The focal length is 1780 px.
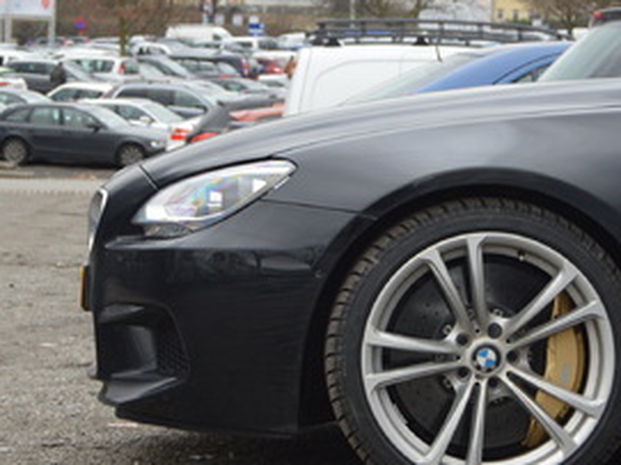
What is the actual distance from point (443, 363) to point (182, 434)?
1623 mm

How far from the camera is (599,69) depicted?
21.8 feet

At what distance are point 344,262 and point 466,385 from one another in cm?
46

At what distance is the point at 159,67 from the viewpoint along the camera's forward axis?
62550mm

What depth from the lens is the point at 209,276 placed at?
15.6 feet

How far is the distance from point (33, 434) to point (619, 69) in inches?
98.2

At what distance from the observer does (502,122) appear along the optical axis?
4.81 meters

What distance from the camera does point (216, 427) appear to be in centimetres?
481

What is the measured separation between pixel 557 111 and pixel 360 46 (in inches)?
299

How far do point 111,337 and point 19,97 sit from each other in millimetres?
43022

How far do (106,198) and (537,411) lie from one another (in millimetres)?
1392

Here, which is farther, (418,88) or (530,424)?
(418,88)

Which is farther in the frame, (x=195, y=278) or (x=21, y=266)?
(x=21, y=266)

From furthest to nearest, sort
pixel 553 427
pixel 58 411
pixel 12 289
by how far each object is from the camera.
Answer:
1. pixel 12 289
2. pixel 58 411
3. pixel 553 427

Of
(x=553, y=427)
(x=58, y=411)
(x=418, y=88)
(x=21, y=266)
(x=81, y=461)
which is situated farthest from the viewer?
(x=21, y=266)

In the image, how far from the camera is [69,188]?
30.1 metres

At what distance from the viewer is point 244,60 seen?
70708mm

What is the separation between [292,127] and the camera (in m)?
5.12

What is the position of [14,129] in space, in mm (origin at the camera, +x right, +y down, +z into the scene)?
(-6404, -2238, 38806)

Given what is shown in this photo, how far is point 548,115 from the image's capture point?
4818mm

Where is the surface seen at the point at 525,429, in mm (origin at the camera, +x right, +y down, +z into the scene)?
(567, 518, 4691)

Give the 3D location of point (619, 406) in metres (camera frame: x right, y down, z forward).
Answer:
(0.80, 0.45, 4.63)
